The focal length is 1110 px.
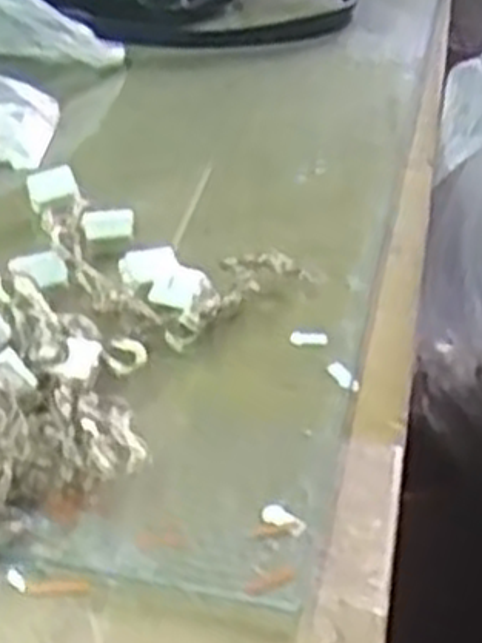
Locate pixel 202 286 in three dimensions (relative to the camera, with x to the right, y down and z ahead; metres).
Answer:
(-0.018, -0.017, 0.521)

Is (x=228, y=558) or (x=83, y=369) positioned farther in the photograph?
(x=83, y=369)

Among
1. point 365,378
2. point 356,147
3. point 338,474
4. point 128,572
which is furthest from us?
point 356,147

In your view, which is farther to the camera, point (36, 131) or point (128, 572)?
point (36, 131)

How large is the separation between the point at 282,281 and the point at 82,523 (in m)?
0.182

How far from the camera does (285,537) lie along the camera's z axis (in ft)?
1.389

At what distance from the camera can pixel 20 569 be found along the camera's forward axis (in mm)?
410

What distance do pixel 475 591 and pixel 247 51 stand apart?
42.5cm

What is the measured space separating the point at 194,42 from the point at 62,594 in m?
0.550

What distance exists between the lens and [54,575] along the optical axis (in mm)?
409

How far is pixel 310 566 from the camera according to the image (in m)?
0.414

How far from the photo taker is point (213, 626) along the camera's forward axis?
0.389m

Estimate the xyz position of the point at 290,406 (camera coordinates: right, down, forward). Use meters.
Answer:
(0.021, 0.037, 0.491)

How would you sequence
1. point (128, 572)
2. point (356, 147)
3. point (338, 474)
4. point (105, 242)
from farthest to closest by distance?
point (356, 147)
point (105, 242)
point (338, 474)
point (128, 572)

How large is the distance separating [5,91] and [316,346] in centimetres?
30.8

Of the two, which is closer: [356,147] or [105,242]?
[105,242]

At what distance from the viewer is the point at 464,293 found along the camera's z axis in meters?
0.683

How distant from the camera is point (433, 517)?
633 millimetres

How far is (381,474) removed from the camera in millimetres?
455

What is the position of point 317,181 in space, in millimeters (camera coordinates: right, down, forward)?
(46, -84, 661)

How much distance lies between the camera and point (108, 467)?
438mm

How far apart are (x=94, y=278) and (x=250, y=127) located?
0.658 feet

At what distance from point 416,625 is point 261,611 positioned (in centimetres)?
26.9
